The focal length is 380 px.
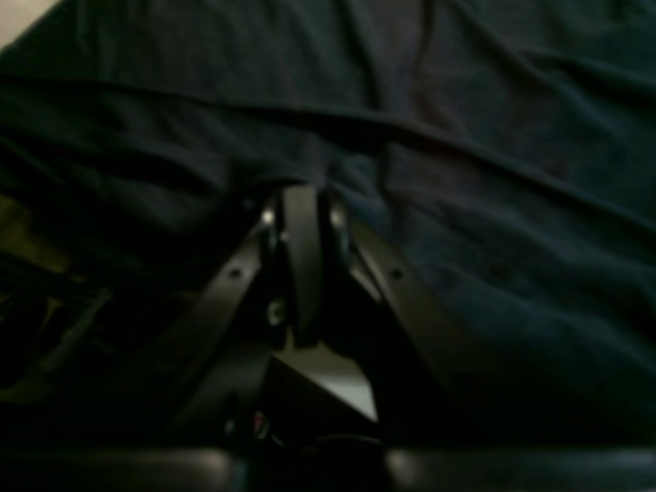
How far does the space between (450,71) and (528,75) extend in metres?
0.04

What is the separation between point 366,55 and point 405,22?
0.04 metres

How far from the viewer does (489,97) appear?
196mm

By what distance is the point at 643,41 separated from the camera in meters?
0.20

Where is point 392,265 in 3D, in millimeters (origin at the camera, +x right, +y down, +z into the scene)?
(13, 4, 81)

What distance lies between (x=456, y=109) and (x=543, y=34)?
0.240 feet

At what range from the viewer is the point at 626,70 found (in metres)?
0.19

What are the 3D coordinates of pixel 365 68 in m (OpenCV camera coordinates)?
(0.021, -0.102, 0.217)

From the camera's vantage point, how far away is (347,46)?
231 millimetres

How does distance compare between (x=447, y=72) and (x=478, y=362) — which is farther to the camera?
(x=447, y=72)

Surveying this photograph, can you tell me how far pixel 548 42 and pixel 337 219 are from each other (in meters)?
0.19

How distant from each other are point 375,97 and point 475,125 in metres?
0.05

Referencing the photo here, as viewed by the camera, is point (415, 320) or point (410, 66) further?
point (410, 66)

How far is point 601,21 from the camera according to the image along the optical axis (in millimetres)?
208

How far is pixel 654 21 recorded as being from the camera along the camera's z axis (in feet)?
0.66

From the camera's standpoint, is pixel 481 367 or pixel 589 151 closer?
pixel 481 367

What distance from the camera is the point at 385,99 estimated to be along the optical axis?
0.663 ft

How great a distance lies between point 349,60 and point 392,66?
0.089ft

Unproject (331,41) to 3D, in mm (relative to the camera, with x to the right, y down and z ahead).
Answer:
(2, -126, 233)

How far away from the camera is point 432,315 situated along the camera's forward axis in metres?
0.07

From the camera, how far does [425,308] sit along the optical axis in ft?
0.23
